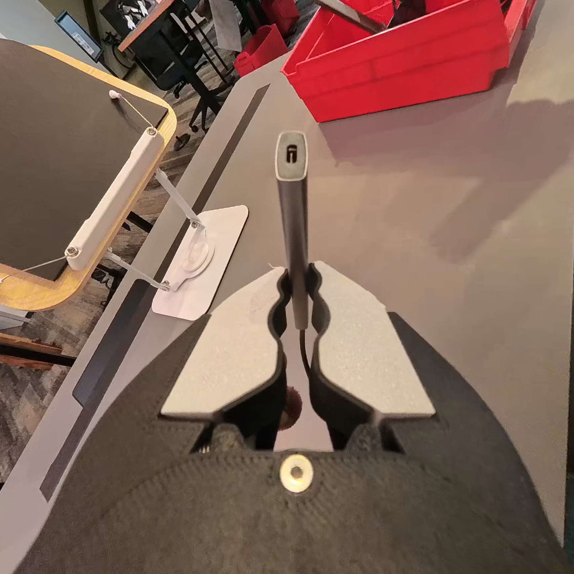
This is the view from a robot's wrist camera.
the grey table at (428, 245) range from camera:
275 mm
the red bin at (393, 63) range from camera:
329 mm
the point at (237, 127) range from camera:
681 mm
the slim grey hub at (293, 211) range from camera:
86 mm
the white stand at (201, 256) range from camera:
485 mm
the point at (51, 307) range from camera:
320 mm
